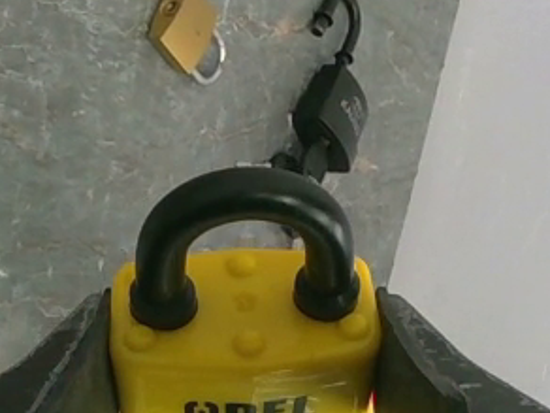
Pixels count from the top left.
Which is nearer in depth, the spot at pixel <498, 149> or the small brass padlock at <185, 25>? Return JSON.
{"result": "small brass padlock at <185, 25>"}
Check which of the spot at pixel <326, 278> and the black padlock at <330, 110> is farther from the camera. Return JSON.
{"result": "black padlock at <330, 110>"}
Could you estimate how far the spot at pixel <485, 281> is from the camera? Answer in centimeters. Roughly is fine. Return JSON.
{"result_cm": 72}
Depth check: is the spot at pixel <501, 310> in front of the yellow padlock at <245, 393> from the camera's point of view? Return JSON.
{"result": false}
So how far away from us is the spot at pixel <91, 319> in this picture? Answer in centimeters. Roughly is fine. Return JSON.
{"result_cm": 13}
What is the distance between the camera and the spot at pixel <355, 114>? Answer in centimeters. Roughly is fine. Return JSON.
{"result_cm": 53}
